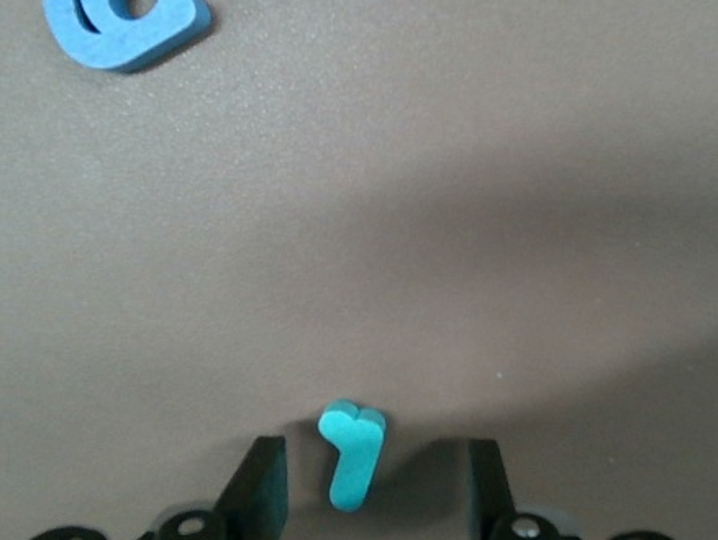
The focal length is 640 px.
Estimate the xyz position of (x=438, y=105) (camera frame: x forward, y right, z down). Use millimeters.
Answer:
(151, 19, -40)

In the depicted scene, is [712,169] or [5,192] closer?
[712,169]

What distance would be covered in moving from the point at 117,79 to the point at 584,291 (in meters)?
0.127

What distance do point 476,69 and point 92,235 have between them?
0.346 ft

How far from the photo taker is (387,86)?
15.1cm

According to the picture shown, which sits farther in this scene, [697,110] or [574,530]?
[574,530]

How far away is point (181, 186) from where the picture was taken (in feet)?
0.536

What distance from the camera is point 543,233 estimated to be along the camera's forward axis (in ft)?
0.501

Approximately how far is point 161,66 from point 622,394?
141mm

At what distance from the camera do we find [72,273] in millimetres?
172

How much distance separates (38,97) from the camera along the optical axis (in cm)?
16.4

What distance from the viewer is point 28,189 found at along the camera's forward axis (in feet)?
0.554

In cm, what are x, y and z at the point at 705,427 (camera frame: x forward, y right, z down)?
(15.6, 8.9, 4.1)

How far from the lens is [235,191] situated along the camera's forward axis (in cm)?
16.2

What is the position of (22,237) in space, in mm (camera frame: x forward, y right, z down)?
(172, -86, -9)

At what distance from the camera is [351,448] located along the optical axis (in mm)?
160

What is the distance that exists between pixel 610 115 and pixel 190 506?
0.150 meters

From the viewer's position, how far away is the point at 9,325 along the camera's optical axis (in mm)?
177

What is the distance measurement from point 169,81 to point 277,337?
0.227 ft

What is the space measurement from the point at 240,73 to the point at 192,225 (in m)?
0.040
